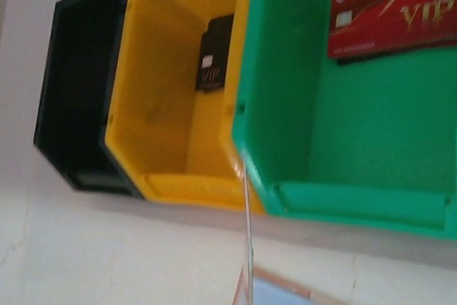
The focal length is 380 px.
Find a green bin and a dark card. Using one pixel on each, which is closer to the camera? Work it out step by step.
Green bin: at (375, 203), depth: about 19.7 cm
Dark card: at (217, 44), depth: about 32.3 cm
Compare the depths: 19.7 < 32.3
Answer: green bin
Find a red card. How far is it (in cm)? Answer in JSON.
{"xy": [399, 10], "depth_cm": 23.1}
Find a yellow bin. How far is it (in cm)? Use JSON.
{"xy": [167, 145], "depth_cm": 31.7}
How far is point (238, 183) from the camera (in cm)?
24.7
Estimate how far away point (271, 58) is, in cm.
22.1
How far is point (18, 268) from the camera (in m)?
0.51
